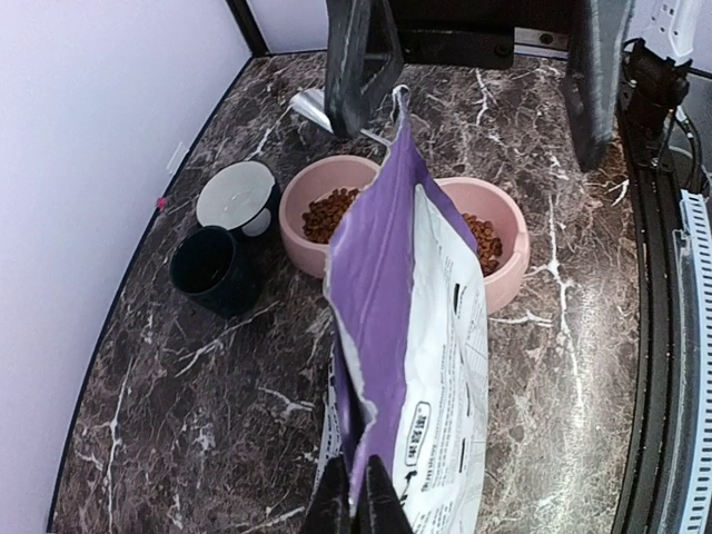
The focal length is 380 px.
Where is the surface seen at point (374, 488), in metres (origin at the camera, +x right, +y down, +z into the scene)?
(0.006, 0.047, 0.073)

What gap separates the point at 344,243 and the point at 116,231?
1.905 ft

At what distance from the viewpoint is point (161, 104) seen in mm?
576

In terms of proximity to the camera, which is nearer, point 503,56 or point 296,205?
point 503,56

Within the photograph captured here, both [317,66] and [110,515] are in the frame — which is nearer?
[110,515]

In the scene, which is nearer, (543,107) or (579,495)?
(579,495)

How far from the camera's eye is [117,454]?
0.413 m

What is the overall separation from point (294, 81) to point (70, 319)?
22.12 inches

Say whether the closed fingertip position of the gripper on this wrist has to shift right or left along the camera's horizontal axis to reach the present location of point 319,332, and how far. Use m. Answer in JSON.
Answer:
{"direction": "left", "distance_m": 0.033}

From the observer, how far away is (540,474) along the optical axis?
305 mm

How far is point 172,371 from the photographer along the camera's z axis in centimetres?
44.9

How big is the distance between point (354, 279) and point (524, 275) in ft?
1.166

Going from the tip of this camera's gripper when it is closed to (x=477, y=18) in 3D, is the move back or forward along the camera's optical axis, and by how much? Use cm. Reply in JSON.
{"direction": "forward", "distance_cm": 3.8}

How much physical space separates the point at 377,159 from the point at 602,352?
377mm

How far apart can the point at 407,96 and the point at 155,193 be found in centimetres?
46.0

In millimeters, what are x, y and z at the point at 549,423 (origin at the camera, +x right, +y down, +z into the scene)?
(202, 154, 324)

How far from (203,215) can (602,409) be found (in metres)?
0.519

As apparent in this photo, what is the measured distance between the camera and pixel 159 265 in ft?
1.745

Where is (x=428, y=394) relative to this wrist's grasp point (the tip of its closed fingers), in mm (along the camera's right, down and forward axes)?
(27, -9, 38)

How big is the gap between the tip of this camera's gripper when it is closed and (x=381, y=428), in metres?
0.014

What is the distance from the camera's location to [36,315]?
0.411 meters

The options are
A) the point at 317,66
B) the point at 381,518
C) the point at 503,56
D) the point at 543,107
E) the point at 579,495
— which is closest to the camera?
the point at 381,518

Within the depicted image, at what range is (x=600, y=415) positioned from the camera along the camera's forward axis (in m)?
0.312

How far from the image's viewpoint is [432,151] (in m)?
0.502

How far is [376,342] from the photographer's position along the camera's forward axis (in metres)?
0.107

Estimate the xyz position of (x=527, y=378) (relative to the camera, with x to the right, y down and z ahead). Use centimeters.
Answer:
(18.4, 11.2, 35.0)

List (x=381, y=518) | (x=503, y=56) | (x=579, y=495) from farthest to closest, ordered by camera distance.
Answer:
(x=579, y=495)
(x=503, y=56)
(x=381, y=518)
